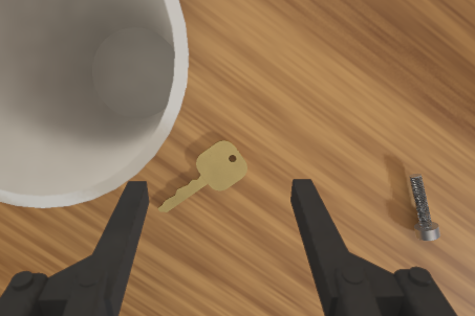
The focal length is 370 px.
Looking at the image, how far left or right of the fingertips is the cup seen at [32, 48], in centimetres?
left by 6.8 centimetres
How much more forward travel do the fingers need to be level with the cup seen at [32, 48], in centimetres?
3.3 centimetres
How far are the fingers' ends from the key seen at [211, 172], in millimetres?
67 millimetres
